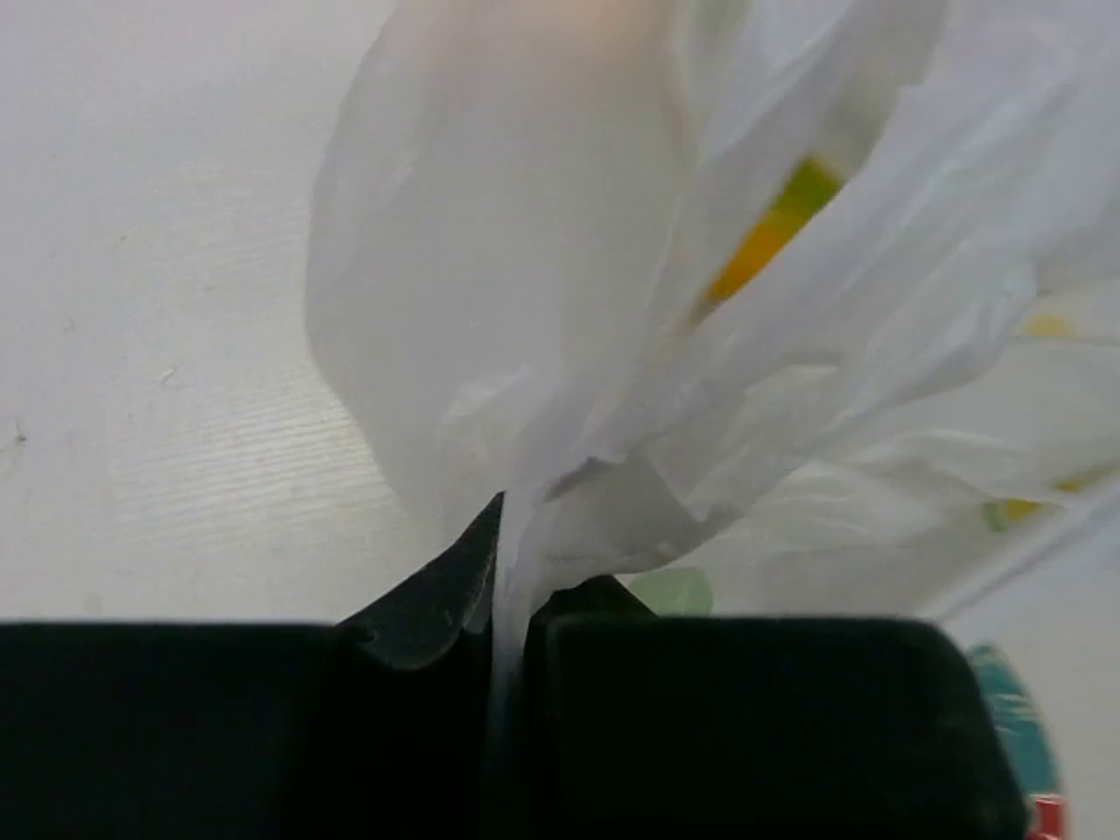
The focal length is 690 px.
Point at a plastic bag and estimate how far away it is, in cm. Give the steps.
Location: (550, 167)
Edges: (310, 325), (1014, 325)
Size in the image = 1014 - 310 = 704 px
Physical size: about 29.3 cm
Distance = focal length * physical size / size in the image = 690 * 29.3 / 704 = 28.7 cm
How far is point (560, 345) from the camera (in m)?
0.279
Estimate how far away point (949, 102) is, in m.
0.270
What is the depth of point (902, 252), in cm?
27.6
